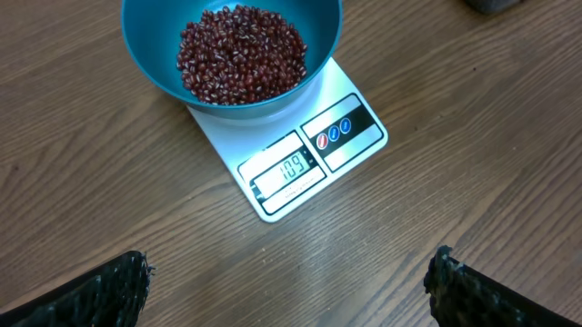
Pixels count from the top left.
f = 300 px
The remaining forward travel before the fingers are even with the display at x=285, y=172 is 18 cm.
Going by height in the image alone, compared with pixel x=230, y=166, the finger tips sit lower.
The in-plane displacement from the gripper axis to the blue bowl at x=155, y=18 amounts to 12 cm left and 7 cm up.
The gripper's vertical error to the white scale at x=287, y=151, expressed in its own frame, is 4 cm down.
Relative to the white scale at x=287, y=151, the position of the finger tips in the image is lower.
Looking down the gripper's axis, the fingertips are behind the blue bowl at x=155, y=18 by 21 cm.
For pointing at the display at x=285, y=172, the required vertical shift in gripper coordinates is down.
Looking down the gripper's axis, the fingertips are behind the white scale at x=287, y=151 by 19 cm.
